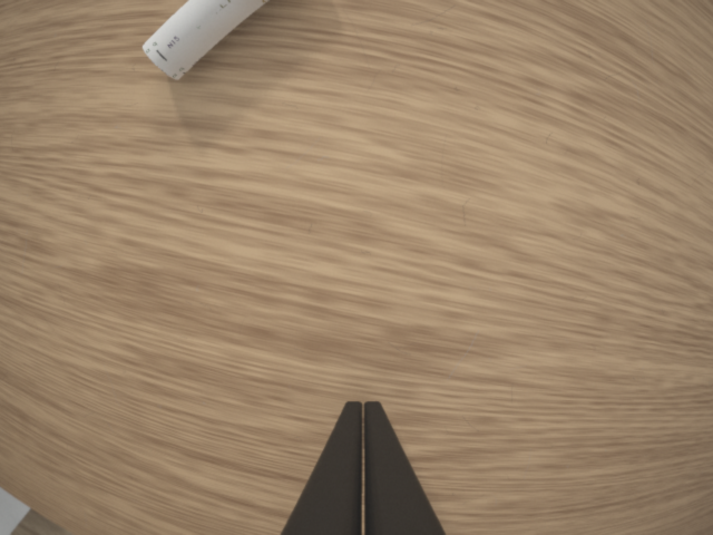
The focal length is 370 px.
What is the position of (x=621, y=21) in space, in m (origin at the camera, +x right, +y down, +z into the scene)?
(0.123, -0.114, 0.113)

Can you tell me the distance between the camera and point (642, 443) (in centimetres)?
17.0

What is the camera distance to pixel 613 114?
4.93 inches

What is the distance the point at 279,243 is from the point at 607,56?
0.546 ft

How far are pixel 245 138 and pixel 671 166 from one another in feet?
0.642

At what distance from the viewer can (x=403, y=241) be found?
0.460 feet

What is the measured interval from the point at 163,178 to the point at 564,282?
17.5 cm

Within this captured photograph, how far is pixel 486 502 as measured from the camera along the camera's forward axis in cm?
17.6

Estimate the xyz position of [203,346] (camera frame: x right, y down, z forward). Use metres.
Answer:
(-0.068, 0.035, 0.152)

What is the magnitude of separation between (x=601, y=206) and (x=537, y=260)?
40 millimetres

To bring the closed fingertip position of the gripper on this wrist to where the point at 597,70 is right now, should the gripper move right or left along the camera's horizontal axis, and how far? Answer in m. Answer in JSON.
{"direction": "right", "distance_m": 0.102}

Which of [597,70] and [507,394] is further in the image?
[507,394]

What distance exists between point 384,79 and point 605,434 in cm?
21.8

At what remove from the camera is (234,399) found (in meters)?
0.159

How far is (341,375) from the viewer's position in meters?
0.154

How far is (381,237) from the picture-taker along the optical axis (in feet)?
0.459

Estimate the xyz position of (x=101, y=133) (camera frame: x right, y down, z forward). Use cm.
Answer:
(-11.2, -5.9, 12.9)

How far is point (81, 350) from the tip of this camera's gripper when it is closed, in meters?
0.150

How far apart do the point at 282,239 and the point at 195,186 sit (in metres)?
0.042

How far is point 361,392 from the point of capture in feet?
0.514

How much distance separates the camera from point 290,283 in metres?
0.145

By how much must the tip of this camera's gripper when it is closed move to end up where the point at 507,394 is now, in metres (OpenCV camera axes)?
(0.068, -0.002, 0.007)
